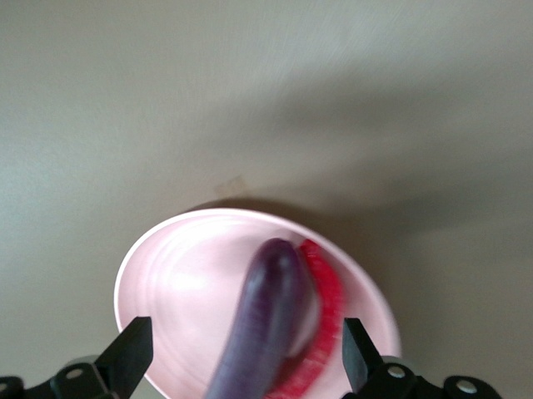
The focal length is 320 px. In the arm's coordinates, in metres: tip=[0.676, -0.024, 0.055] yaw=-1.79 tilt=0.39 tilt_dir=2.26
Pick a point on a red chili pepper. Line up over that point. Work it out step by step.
Red chili pepper: pixel (304, 369)
Where the gripper would land: (259, 300)
Error right in the image ~ 0.025 m
Error up in the image ~ -0.066 m
Image right, in the arm's axes = (cos(yaw), sin(yaw)) = (cos(-1.79), sin(-1.79)) = (-0.217, -0.976)
Image up, in the arm's axes = (-sin(yaw), cos(yaw)) = (0.976, -0.217)
Move = error right * image right + error up * image up = 0.025 * (-0.217, -0.976) + (-0.066) * (0.976, -0.217) = (-0.070, -0.010) m
Target = tip + move = (0.676, -0.024) + (-0.070, -0.010) = (0.606, -0.034) m
Distance to move = sqrt((-0.070)**2 + (-0.010)**2) = 0.071 m
Already lined up (within 0.02 m)? 0.071 >= 0.02, so no
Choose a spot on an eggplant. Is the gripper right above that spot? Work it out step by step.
Eggplant: pixel (278, 286)
Where the gripper would land: (259, 300)
Error right in the image ~ 0.010 m
Error up in the image ~ 0.007 m
Image right, in the arm's axes = (cos(yaw), sin(yaw)) = (cos(-1.79), sin(-1.79)) = (-0.217, -0.976)
Image up, in the arm's axes = (-sin(yaw), cos(yaw)) = (0.976, -0.217)
Move = error right * image right + error up * image up = 0.010 * (-0.217, -0.976) + 0.007 * (0.976, -0.217) = (0.005, -0.011) m
Target = tip + move = (0.676, -0.024) + (0.005, -0.011) = (0.681, -0.035) m
Distance to move = sqrt(0.005**2 + (-0.011)**2) = 0.012 m
Lined up (within 0.02 m)? 0.012 < 0.02, so yes
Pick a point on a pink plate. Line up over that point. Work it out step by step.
Pink plate: pixel (180, 278)
Where the gripper would land: (259, 300)
Error right in the image ~ -0.070 m
Error up in the image ~ -0.020 m, after correcting for the viewing angle (in raw pixels, the point is above the landing spot)
Image right, in the arm's axes = (cos(yaw), sin(yaw)) = (cos(-1.79), sin(-1.79)) = (-0.217, -0.976)
Image up, in the arm's axes = (-sin(yaw), cos(yaw)) = (0.976, -0.217)
Move = error right * image right + error up * image up = -0.070 * (-0.217, -0.976) + (-0.020) * (0.976, -0.217) = (-0.004, 0.073) m
Target = tip + move = (0.676, -0.024) + (-0.004, 0.073) = (0.672, 0.049) m
Distance to move = sqrt((-0.004)**2 + 0.073**2) = 0.073 m
Already lined up (within 0.02 m)? 0.073 >= 0.02, so no
